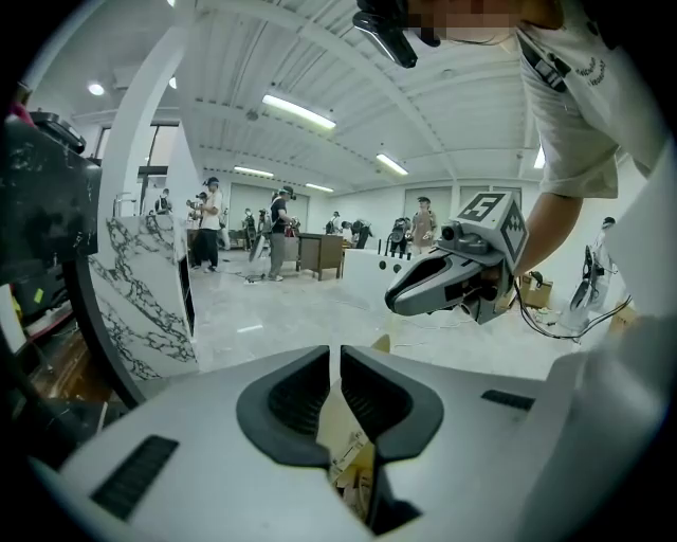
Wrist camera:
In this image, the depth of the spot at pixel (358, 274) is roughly 225.9 cm.
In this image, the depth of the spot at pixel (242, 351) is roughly 88.0 cm.
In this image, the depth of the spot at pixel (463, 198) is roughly 391.4 cm.
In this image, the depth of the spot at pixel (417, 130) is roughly 239.9 cm.
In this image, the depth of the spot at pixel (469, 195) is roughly 379.7 cm.
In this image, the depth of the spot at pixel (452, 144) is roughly 257.6 cm.
